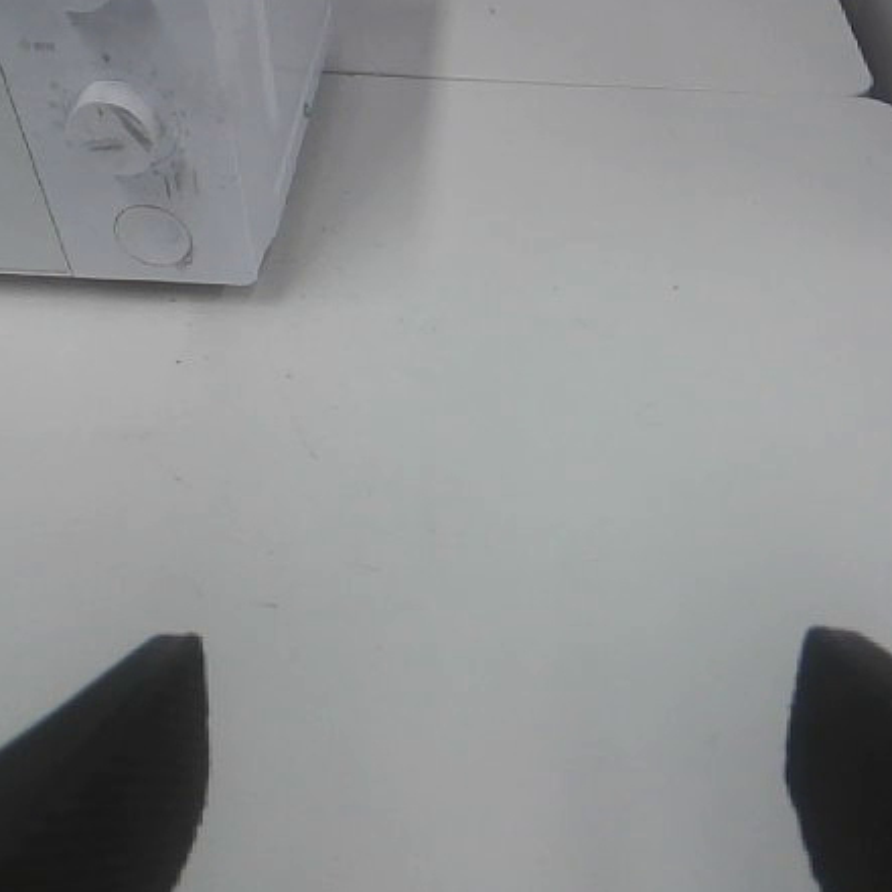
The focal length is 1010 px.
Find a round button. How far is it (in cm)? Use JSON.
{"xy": [151, 232], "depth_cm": 49.6}
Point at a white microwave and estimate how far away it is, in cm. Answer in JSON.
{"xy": [43, 134], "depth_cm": 45.7}
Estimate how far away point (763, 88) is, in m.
0.71
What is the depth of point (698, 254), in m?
0.58
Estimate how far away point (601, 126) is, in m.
0.67
